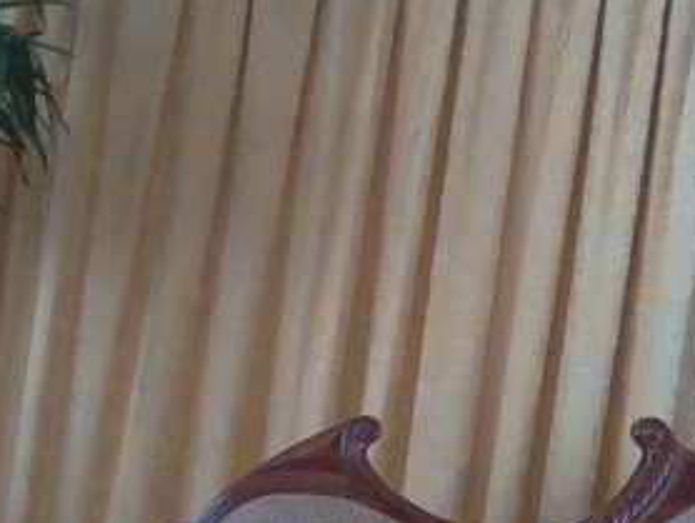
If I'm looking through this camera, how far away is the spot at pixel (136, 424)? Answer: The spot at pixel (136, 424) sits about 96.7 inches away.
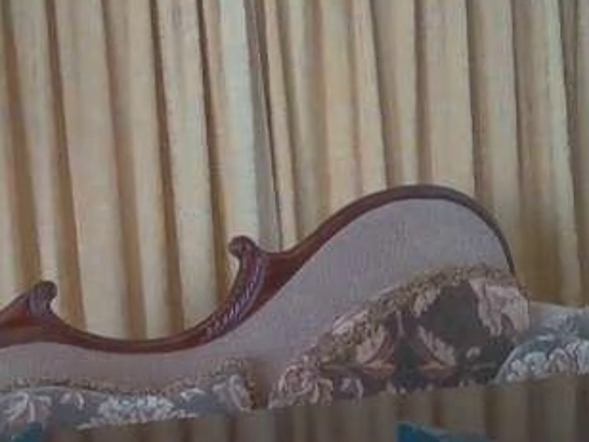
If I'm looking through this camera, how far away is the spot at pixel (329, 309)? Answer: The spot at pixel (329, 309) sits about 82.2 inches away.
